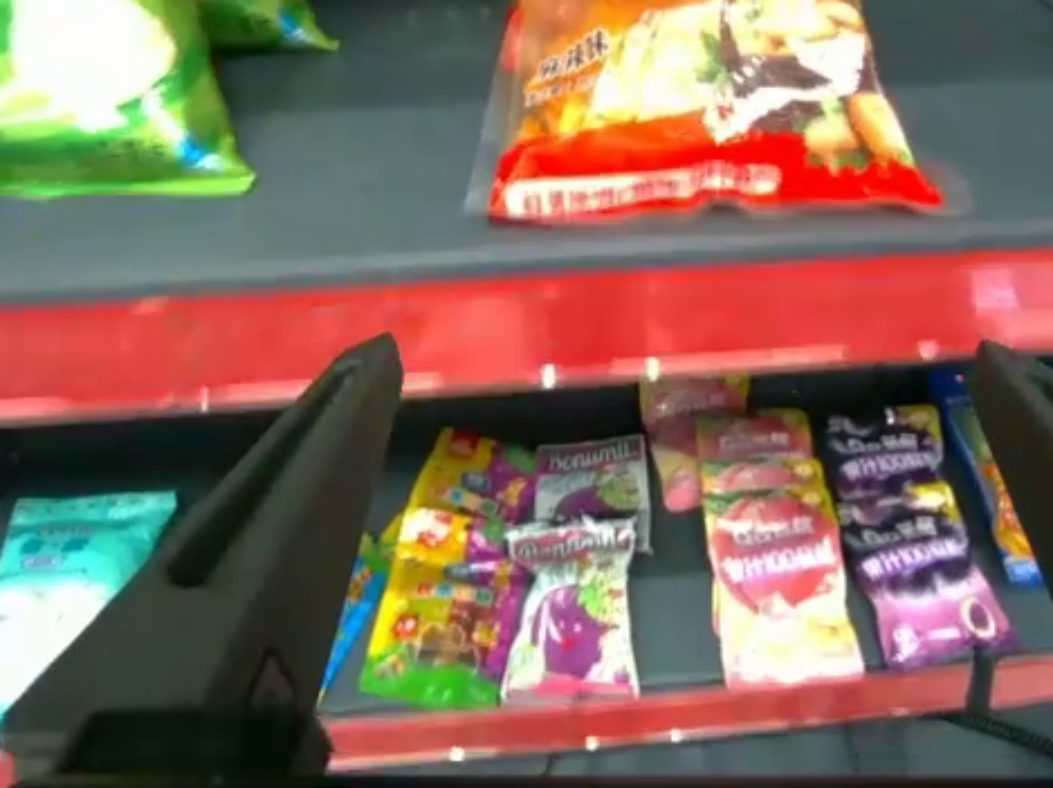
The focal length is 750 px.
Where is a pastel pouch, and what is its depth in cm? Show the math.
Position in the image: (573, 656)
Opposite edges: (570, 524), (570, 701)
Span in the image = 701 − 524 = 177 px
True span ≈ 14.1 cm
Distance = focal length × true span ÷ span in the image = 750 × 14.1 ÷ 177 = 59.7 cm
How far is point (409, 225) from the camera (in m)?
0.293
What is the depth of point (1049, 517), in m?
0.105
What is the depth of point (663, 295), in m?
0.276
